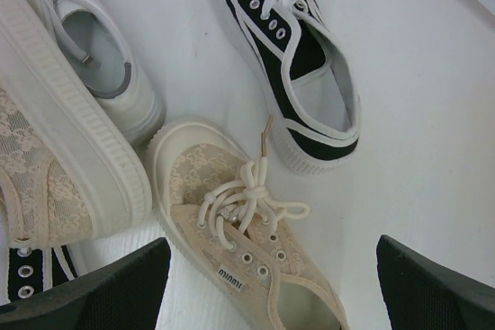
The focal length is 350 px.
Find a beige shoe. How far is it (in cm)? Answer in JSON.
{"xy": [221, 217], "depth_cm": 27.9}
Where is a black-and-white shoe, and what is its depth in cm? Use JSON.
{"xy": [272, 22], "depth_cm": 28.3}
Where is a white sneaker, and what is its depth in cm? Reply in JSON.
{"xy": [74, 16], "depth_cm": 28.0}
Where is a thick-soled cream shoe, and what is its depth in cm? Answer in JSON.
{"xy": [74, 182], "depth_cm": 21.9}
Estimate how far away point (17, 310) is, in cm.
7.5
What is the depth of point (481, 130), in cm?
41.0
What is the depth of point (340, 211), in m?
0.366
